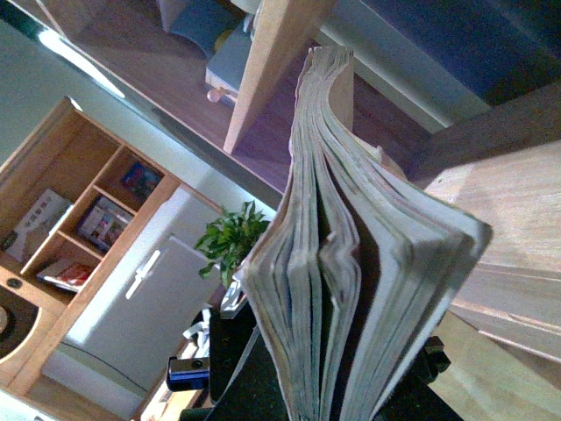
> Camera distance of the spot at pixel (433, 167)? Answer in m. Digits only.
0.676
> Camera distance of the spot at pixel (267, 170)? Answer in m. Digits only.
0.641
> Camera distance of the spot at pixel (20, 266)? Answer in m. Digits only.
1.427
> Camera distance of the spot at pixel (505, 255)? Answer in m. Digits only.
0.383
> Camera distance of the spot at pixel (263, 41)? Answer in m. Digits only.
0.296
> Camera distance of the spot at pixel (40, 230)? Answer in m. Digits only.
1.497
